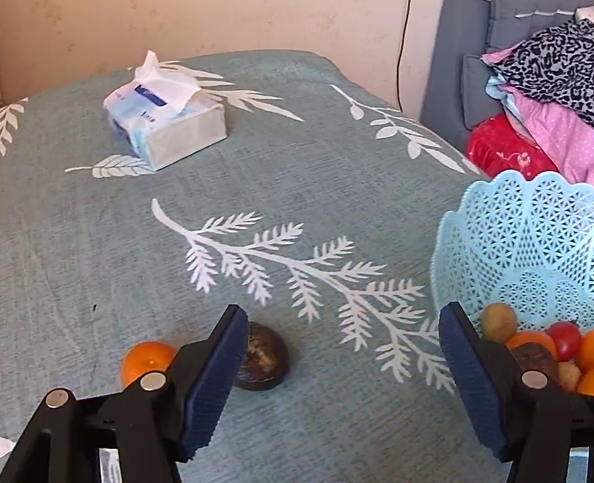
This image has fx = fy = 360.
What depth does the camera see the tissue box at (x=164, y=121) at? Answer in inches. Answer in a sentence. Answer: From where the picture was taken, the tissue box at (x=164, y=121) is about 11.8 inches away.
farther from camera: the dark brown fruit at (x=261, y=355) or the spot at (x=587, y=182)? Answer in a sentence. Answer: Comparing the spot at (x=587, y=182) and the dark brown fruit at (x=261, y=355), the more distant object is the spot at (x=587, y=182).
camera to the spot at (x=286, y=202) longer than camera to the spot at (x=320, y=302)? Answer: Yes
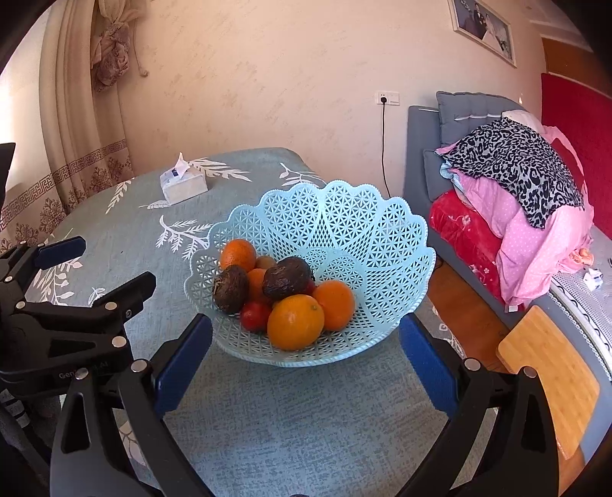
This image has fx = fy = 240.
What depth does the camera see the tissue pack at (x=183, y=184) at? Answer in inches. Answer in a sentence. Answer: From where the picture was taken, the tissue pack at (x=183, y=184) is about 16.5 inches away.
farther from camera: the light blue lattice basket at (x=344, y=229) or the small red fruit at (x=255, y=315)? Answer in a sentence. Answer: Comparing the small red fruit at (x=255, y=315) and the light blue lattice basket at (x=344, y=229), the more distant object is the light blue lattice basket.
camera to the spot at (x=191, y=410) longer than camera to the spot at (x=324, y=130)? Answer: No
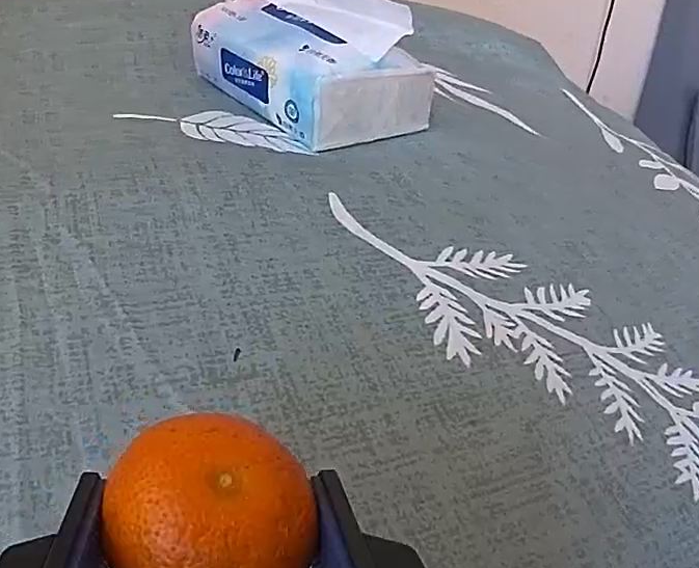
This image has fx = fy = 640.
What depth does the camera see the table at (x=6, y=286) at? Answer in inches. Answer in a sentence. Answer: From where the picture was taken, the table at (x=6, y=286) is about 8.3 inches away.
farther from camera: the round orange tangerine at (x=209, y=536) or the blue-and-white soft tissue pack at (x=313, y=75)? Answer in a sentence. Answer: Comparing the blue-and-white soft tissue pack at (x=313, y=75) and the round orange tangerine at (x=209, y=536), the more distant object is the blue-and-white soft tissue pack.
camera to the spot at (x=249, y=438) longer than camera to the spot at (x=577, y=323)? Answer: No
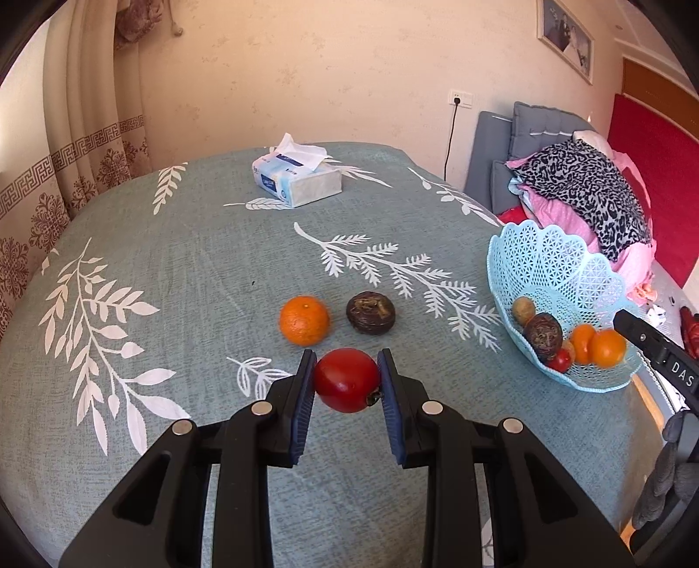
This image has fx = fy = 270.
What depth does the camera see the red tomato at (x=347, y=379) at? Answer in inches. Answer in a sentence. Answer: From where the picture was taken, the red tomato at (x=347, y=379) is about 4.1 inches away.
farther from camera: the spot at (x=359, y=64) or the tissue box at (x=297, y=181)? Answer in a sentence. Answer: Comparing the tissue box at (x=297, y=181) and the spot at (x=359, y=64), the more distant object is the spot at (x=359, y=64).
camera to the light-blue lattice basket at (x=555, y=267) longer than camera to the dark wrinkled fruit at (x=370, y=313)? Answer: Yes
